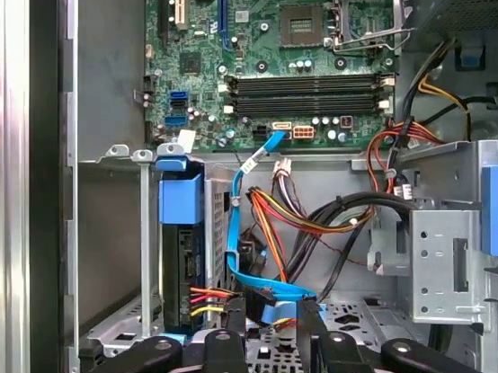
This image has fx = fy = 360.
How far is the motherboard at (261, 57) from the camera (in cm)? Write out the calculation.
Actual size: about 24.3 cm
Edge pixels: (146, 57), (395, 57)
Size in pixels = 395 - 146 = 249 px
Distance from the camera = focal length * actual size / size in pixels = 360 * 24.3 / 249 = 35.1 cm
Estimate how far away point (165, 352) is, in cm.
9.4
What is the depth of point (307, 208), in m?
0.351
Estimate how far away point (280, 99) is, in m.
0.341
